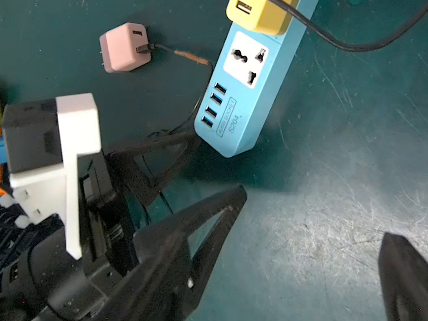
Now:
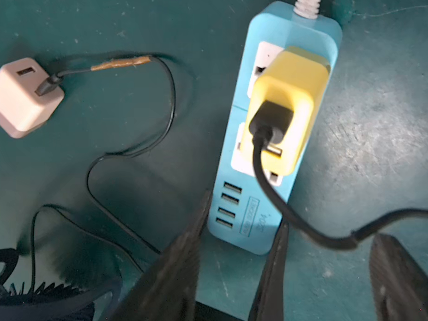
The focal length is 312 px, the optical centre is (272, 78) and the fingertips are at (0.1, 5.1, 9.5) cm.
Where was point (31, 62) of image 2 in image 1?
[143, 28]
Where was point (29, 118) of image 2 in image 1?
[123, 63]
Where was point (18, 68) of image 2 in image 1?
[134, 28]
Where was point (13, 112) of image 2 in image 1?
[115, 54]
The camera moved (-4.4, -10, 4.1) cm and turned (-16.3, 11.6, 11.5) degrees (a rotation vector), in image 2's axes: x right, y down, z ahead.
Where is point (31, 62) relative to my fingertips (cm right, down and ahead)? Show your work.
Same point in image 1: (143, 28)
Lens distortion: small
Corrected for the turn = (143, 28) rotated by (16.3, -11.6, -11.5) degrees = (26, -41)
Parallax in y = -41 - 62 = -103 px
Pixels from centre = -41 - 78 = -119 px
Depth = (focal length * move down - pixels from centre * move ahead) / parallax = (312 * (-10) - (-119) * 4.1) / (-103) = (-3120 - (-487.9)) / (-103) = -2632.1 / (-103) = 25.6 cm
Right of the camera = (x - centre x) * depth / focal length = (31 - 272) * 25.6 / 312 = -19.8 cm
Down from the camera = (y - centre y) * depth / focal length = (62 - 78) * 25.6 / 312 = -1.3 cm
From the fingertips = (right, down, depth) - fingertips = (-19.8, -1.3, 25.6) - (0.1, 5.1, 9.5) = (-19.9, -6.4, 16.1) cm
Would closing now pinch that exact spot? no
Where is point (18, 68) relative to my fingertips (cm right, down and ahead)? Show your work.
Same point in image 1: (134, 28)
Lens distortion: small
Corrected for the turn = (134, 28) rotated by (16.3, -11.6, -11.5) degrees = (14, -40)
Parallax in y = -40 - 68 = -108 px
Pixels from centre = -40 - 78 = -118 px
Depth = (focal length * move down - pixels from centre * move ahead) / parallax = (312 * (-10) - (-118) * 4.1) / (-108) = (-3120 - (-483.8)) / (-108) = -2636.2 / (-108) = 24.4 cm
Right of the camera = (x - centre x) * depth / focal length = (18 - 272) * 24.4 / 312 = -19.9 cm
Down from the camera = (y - centre y) * depth / focal length = (68 - 78) * 24.4 / 312 = -0.8 cm
From the fingertips = (right, down, depth) - fingertips = (-19.9, -0.8, 24.4) - (0.1, 5.1, 9.5) = (-20.0, -5.9, 14.9) cm
Would closing now pinch that exact spot? no
